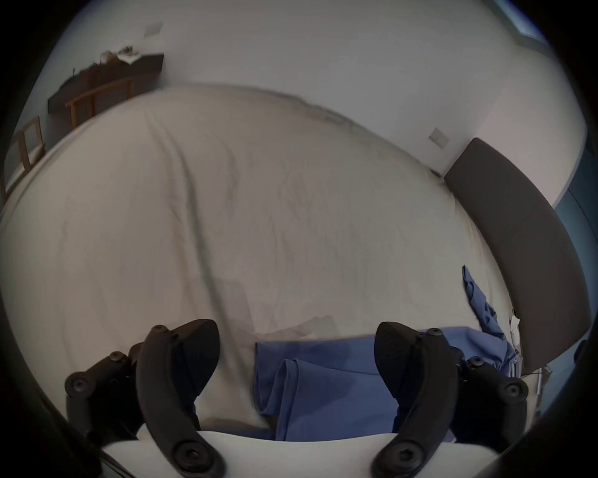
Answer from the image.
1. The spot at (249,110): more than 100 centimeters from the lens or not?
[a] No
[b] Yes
a
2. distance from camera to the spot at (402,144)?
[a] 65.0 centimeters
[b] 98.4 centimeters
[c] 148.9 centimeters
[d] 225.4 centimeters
b
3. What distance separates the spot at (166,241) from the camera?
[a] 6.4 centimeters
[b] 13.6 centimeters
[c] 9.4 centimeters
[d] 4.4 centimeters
b
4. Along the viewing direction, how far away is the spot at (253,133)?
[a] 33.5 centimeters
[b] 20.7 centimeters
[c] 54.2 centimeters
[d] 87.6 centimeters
a
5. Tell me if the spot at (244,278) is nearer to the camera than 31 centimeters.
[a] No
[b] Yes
b
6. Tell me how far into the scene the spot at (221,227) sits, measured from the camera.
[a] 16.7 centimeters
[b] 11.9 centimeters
a
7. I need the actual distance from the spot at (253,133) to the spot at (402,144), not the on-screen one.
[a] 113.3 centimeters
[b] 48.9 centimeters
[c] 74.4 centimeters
a
